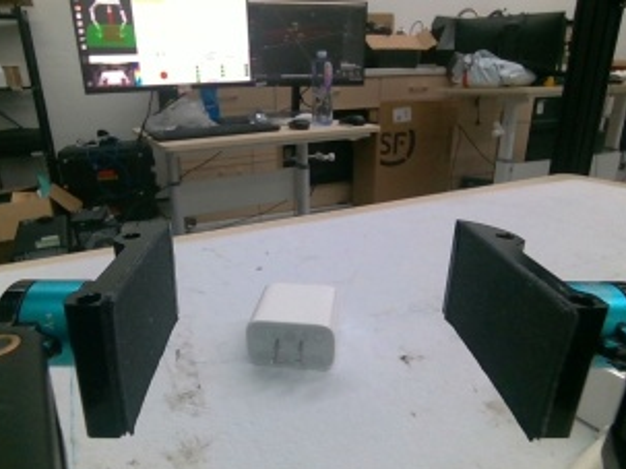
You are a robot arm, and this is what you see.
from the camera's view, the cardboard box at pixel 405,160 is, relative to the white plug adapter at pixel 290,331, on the right.
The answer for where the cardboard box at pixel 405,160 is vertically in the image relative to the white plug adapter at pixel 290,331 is up.
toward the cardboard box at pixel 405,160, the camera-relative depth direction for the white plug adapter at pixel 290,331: farther
